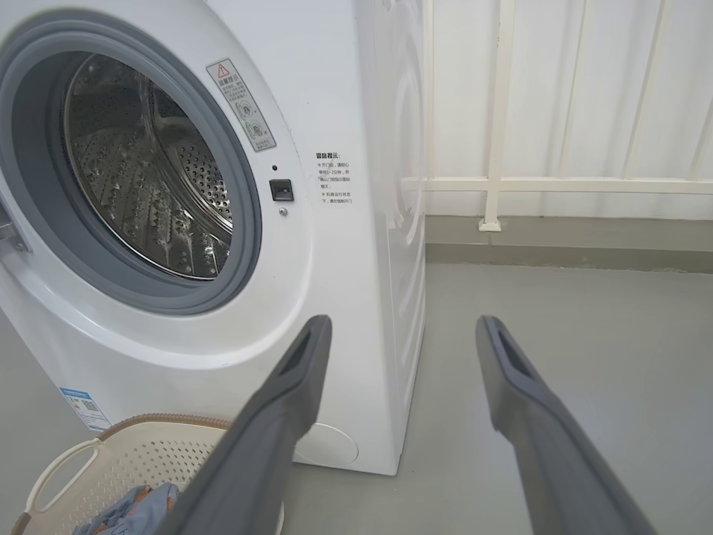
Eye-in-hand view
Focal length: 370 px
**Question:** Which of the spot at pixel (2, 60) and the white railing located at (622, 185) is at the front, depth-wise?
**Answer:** the spot at pixel (2, 60)

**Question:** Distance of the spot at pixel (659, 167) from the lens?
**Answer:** 96.4 cm

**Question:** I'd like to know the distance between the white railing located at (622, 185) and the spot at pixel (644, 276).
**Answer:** 25.9 cm

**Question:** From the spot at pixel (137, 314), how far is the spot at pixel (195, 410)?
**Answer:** 15.9 cm

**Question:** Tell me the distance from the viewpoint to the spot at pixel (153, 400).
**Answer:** 57.0 cm

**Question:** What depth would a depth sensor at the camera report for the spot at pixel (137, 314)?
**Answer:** 50.9 cm

